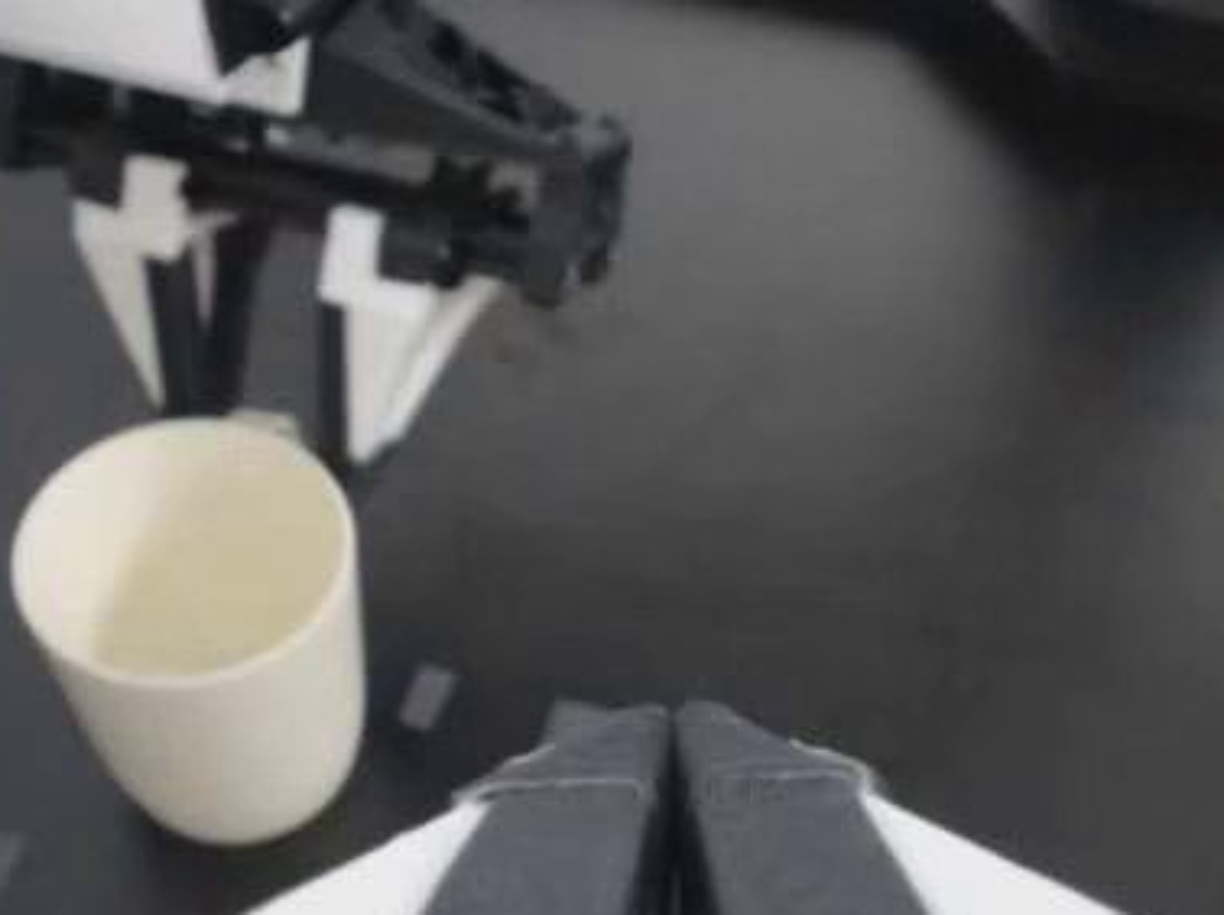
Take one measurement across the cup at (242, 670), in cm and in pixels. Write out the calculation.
Real span ≈ 10.2 cm
Endpoints: (121, 436), (317, 813)
Span in pixels = √((317 − 121)² + (813 − 436)²) = 425 px
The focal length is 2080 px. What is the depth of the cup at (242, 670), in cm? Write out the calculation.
Depth = focal length × real span / span in pixels = 2080 × 10.2 / 425 = 49.9 cm
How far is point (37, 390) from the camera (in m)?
0.58
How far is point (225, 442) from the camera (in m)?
0.48
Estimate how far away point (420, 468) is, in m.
0.57
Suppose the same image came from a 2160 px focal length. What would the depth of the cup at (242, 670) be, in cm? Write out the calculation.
Depth = focal length × real span / span in pixels = 2160 × 10.2 / 425 = 51.8 cm
